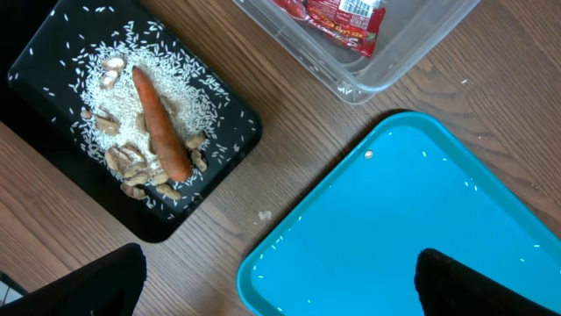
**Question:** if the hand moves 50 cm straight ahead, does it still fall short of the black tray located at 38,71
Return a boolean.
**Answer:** False

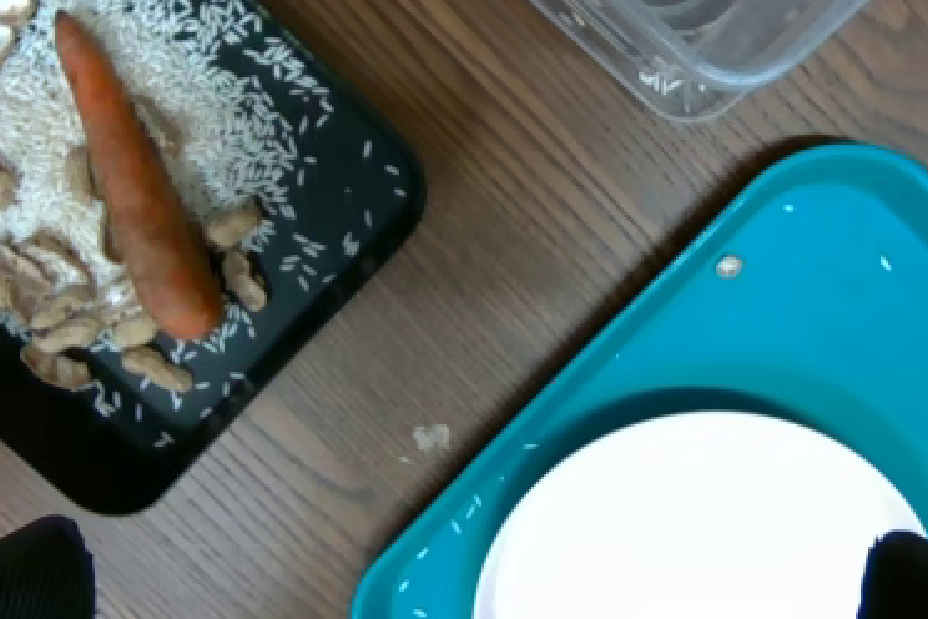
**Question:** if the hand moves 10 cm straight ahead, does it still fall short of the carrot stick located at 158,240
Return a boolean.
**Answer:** True

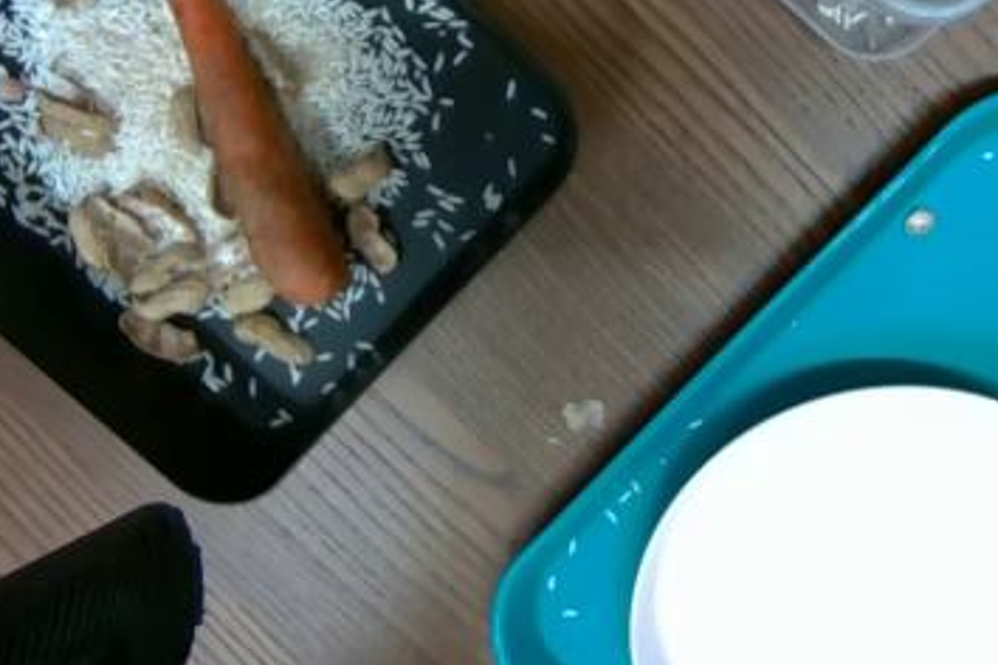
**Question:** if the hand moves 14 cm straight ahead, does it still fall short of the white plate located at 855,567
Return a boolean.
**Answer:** True

